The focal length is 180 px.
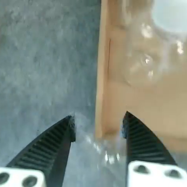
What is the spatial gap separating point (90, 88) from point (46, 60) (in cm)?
5.9

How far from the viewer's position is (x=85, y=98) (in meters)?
0.184

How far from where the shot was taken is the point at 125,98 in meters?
0.180

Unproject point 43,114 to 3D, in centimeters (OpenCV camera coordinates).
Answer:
(-5.4, 2.3, 18.7)

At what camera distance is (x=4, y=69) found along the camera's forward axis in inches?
7.65

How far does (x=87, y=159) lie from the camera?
0.589 ft

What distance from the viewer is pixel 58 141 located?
101 millimetres

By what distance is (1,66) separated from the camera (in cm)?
19.5

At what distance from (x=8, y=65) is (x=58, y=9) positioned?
0.275 feet

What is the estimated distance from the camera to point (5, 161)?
18.7 cm

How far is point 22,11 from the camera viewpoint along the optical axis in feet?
0.647

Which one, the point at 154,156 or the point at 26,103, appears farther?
the point at 26,103

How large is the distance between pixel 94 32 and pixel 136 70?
0.194ft

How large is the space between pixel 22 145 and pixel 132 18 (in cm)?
17.6

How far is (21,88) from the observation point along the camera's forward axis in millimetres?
191

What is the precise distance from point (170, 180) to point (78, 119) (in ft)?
0.395

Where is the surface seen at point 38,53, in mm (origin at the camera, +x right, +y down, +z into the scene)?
(-61, -45, 192)

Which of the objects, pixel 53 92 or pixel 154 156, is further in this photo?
pixel 53 92

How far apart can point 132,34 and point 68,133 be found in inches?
4.81

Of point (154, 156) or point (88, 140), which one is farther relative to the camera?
point (88, 140)

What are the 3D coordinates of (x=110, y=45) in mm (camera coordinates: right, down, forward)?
(18, -50, 183)
